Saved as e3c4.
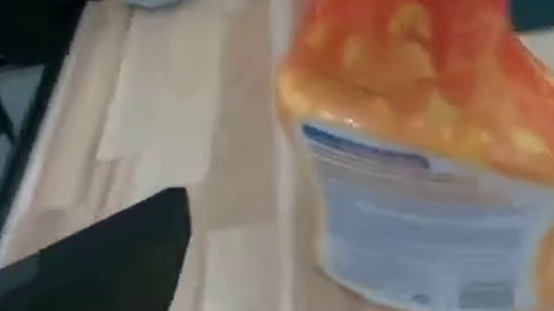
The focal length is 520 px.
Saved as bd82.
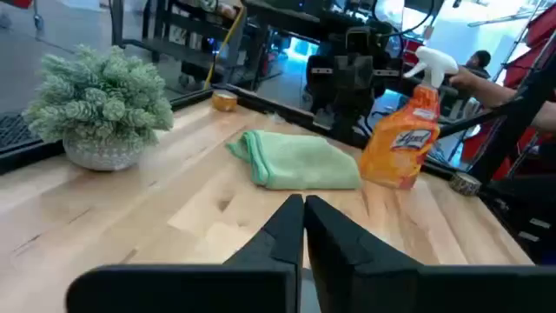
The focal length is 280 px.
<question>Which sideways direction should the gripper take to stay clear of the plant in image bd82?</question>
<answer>Right</answer>
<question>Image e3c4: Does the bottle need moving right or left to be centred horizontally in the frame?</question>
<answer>Left</answer>
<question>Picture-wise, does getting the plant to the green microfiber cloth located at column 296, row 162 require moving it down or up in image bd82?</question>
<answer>Down</answer>
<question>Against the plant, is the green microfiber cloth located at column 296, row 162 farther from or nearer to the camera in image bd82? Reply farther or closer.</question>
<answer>Farther</answer>
